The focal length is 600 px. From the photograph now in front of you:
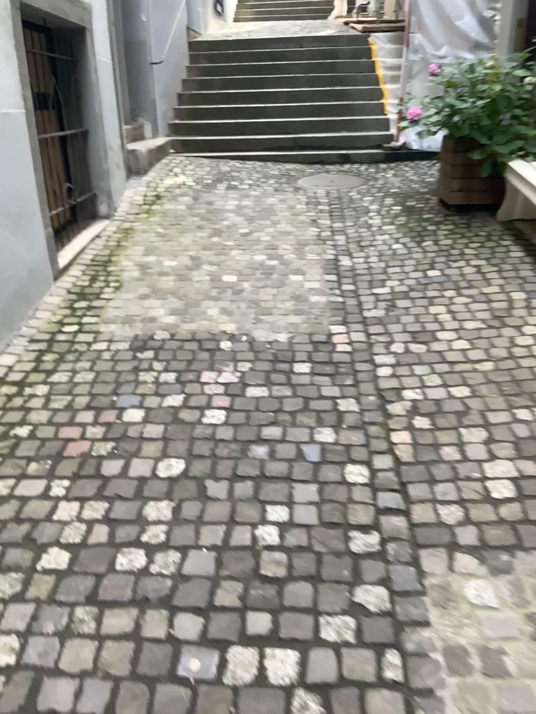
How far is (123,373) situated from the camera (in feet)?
9.02

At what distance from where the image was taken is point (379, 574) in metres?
1.77

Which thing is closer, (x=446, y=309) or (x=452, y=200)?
(x=446, y=309)

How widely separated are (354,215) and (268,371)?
2398 millimetres

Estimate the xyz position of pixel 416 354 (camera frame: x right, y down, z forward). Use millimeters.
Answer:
(717, 24, 2871)

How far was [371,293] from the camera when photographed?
3539mm

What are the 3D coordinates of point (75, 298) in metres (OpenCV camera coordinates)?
(-1.13, -0.30, 3.52)

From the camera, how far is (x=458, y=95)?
436 cm

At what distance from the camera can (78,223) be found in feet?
14.7

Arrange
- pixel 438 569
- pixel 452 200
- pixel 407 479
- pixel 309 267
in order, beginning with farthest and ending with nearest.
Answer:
pixel 452 200, pixel 309 267, pixel 407 479, pixel 438 569

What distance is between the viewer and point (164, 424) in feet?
7.90

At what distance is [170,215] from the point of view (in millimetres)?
4996

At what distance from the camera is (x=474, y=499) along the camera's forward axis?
6.57 ft

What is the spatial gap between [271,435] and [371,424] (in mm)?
413

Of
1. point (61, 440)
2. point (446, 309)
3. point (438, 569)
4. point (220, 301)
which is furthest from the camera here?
point (220, 301)

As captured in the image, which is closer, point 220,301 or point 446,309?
point 446,309

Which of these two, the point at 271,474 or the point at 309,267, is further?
the point at 309,267

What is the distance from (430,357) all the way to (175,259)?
78.2 inches

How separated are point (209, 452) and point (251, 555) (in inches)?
20.6

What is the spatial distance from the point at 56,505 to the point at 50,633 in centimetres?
50

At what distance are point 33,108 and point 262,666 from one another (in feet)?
12.0

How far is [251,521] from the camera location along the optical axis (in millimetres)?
1950

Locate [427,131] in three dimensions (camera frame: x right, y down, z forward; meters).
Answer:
(1.17, -1.59, 4.36)
